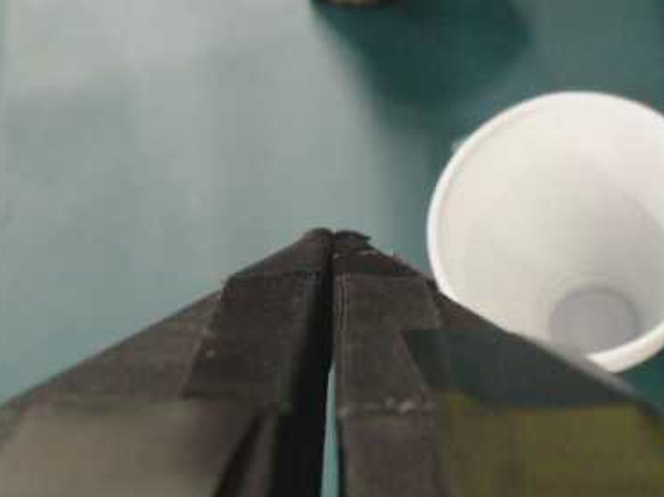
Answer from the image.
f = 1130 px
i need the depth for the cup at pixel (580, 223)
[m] 0.351 m
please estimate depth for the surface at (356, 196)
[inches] 15.7 in
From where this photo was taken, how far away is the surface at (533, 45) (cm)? 40.5 cm
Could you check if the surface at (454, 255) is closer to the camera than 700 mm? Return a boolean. true
